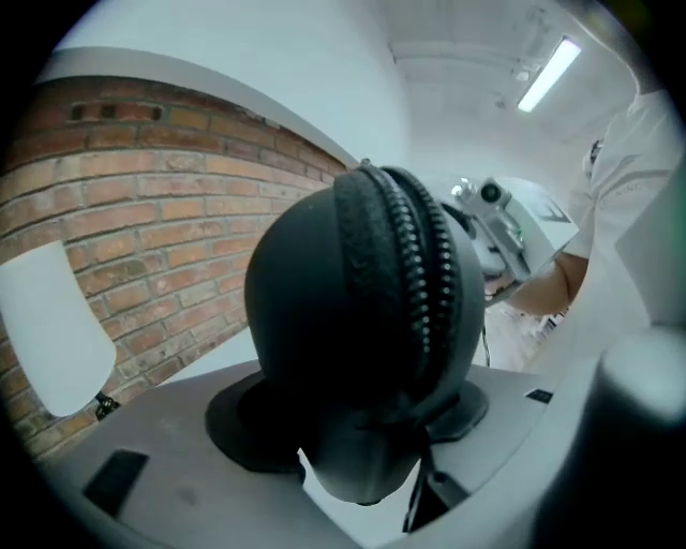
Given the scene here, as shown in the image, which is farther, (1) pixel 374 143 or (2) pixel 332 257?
(1) pixel 374 143

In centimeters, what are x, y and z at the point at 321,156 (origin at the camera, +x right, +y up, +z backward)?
(-12.1, 57.6, -68.2)

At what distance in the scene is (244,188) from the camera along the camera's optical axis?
42.0 centimetres

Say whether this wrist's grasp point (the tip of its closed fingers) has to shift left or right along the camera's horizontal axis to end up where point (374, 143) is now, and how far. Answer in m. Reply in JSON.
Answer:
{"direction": "right", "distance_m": 0.172}

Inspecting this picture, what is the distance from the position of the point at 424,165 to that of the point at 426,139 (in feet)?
1.513

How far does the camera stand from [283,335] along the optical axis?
6.8 centimetres

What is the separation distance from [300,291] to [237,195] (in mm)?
520

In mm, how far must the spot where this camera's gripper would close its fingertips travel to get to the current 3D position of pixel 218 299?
509

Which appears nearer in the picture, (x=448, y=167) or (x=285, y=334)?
(x=285, y=334)

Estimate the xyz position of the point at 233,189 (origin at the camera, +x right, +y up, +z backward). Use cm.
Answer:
(-33.0, 24.9, -38.7)

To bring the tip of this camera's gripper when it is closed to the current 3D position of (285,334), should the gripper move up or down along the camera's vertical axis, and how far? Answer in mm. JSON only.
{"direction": "up", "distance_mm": 27}

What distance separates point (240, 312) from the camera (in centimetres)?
50.7

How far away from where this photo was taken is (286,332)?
0.220 ft

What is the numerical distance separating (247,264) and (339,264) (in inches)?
21.55

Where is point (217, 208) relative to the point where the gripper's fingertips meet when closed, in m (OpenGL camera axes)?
(-0.365, 0.236, -0.253)

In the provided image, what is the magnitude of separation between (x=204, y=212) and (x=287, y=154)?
0.380 meters

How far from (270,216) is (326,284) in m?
0.590

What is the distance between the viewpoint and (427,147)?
2229 mm

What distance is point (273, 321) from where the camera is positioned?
0.069m

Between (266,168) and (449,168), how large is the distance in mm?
3114

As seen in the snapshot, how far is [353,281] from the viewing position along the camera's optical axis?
62mm

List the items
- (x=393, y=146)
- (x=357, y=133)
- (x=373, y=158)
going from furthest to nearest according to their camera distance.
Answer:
(x=393, y=146), (x=373, y=158), (x=357, y=133)

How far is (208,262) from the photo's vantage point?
1.234 feet

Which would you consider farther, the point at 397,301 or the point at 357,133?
the point at 357,133

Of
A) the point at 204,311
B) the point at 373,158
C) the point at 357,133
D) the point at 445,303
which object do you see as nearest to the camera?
the point at 445,303

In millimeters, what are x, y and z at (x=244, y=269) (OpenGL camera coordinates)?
(-340, 15, -495)

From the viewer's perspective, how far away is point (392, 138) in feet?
3.794
